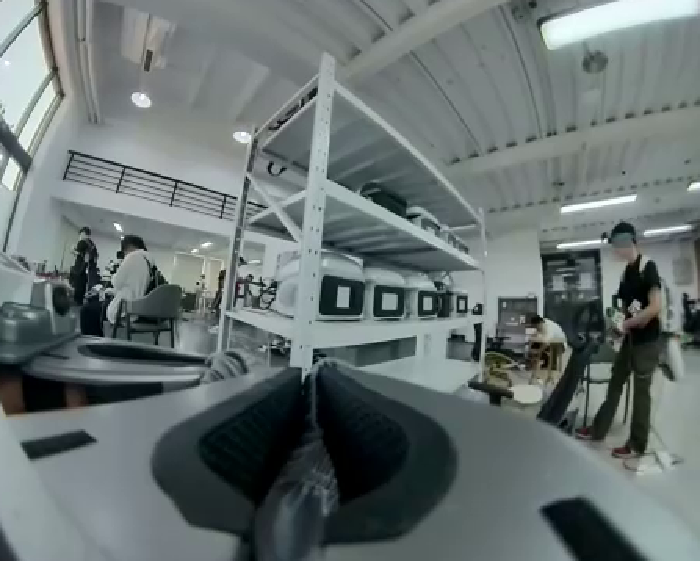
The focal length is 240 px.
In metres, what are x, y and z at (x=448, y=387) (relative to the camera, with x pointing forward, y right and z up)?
(1.373, 0.601, -0.652)

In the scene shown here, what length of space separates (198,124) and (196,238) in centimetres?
303.1

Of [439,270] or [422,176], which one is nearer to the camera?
[422,176]

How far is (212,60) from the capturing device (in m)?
2.60

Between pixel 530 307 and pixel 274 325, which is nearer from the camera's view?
pixel 274 325

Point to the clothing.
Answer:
(293, 510)

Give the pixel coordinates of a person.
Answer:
(627, 336)

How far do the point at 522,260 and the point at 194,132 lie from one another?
8.23 m

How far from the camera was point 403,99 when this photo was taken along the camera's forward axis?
1.81m

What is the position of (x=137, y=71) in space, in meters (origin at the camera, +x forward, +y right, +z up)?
(2.493, -4.283, 4.225)

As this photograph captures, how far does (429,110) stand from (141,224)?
21.802 feet

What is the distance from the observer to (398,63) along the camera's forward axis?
1413 millimetres

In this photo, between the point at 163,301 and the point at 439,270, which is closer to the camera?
the point at 163,301

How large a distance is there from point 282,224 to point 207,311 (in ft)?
16.59

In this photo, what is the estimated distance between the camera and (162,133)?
398.8 cm

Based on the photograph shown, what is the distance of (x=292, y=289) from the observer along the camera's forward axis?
833 mm

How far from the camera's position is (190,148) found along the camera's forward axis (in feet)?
14.69

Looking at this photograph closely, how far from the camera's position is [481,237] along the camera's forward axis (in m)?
2.07

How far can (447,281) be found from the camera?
7.407 ft
